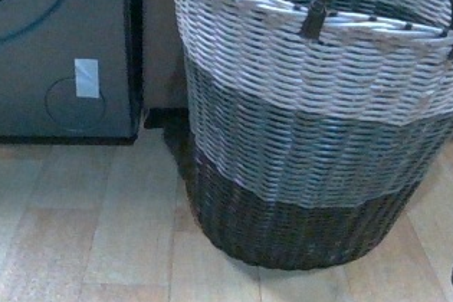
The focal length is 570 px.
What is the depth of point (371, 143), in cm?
64.0
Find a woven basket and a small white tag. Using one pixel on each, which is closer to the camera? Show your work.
Woven basket: at (325, 104), depth ≈ 60.7 cm
Small white tag: at (87, 68), depth ≈ 94.9 cm
Depths: 60.7 < 94.9
Answer: woven basket
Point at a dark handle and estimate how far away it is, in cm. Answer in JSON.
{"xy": [312, 22], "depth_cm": 54.4}
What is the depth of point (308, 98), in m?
0.609
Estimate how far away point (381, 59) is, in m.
0.560
